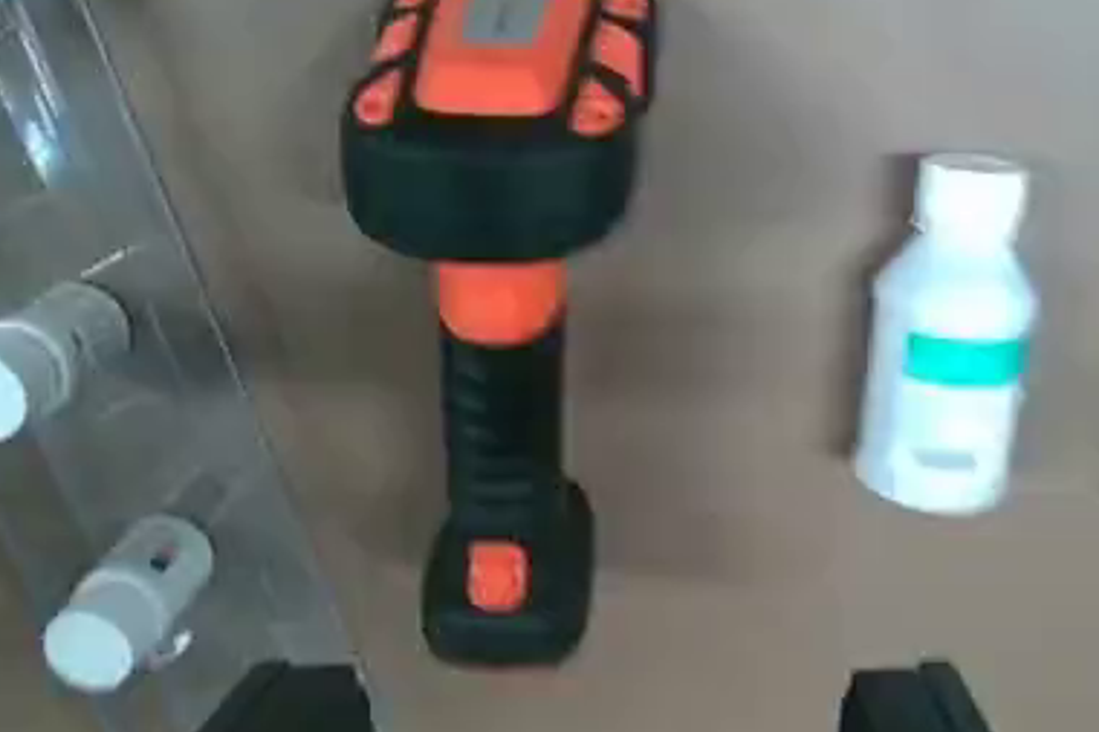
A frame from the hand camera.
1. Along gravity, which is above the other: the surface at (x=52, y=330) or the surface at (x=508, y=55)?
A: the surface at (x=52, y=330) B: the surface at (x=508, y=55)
B
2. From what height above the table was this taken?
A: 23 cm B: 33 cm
B
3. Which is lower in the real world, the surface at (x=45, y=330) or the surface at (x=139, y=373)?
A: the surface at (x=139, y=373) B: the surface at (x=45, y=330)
A
